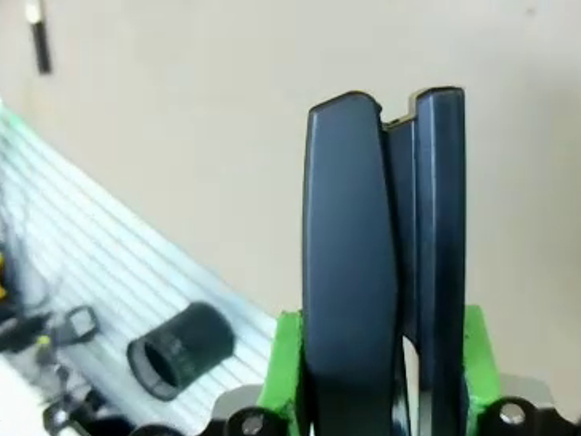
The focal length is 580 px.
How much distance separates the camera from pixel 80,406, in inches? 33.5 inches
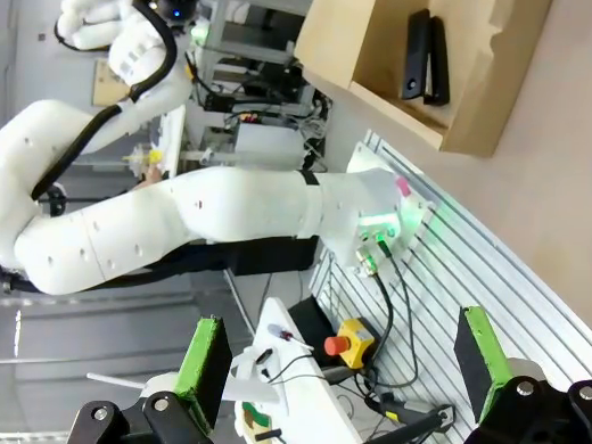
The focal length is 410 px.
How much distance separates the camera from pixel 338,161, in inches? 93.6 inches
